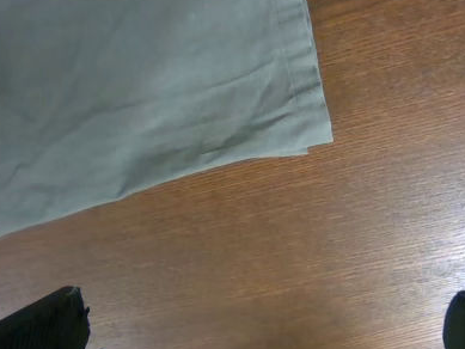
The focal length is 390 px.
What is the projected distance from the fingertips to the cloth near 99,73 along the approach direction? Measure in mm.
Estimated 208 mm.
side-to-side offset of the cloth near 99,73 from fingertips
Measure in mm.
Maybe 121 mm left.
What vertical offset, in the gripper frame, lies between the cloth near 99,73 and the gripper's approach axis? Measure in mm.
Jog 17 mm up.
